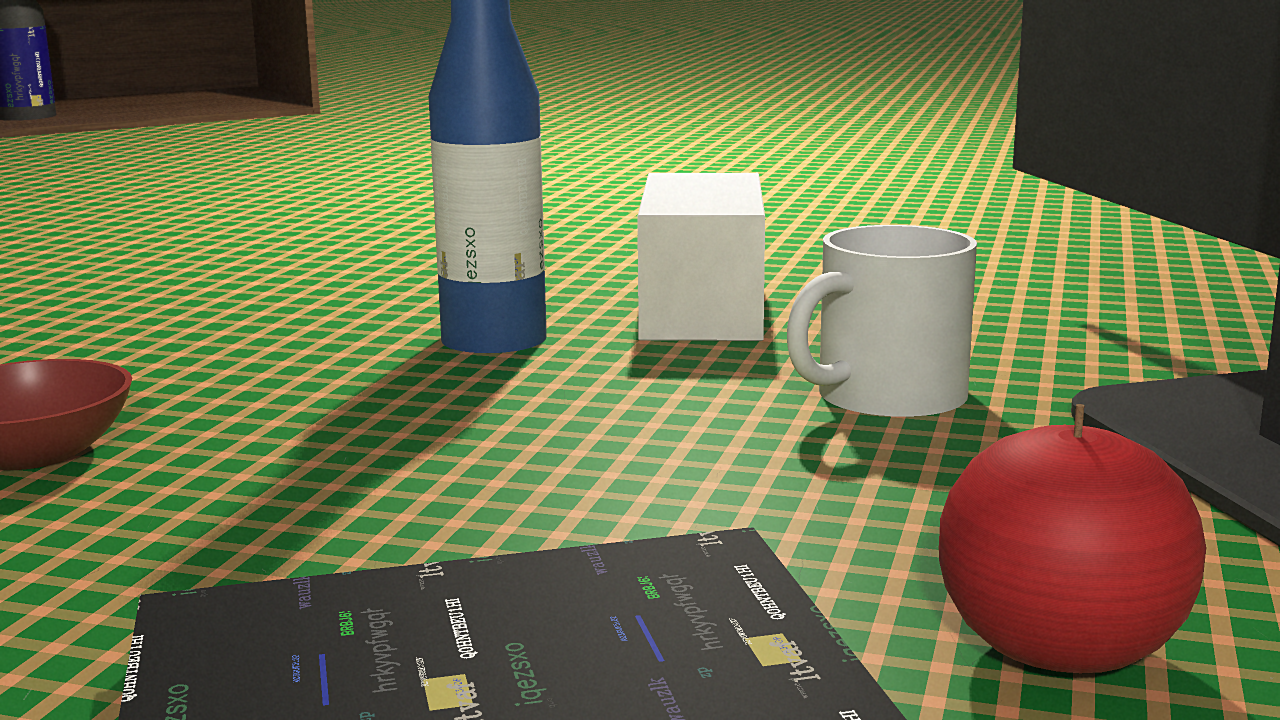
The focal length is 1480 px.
The depth at the box at (701, 257) is 81.9 centimetres.
The point at (1056, 593) has a depth from the camera of 43.6 centimetres.
The picture puts the point at (345, 171) at a depth of 138.0 centimetres.
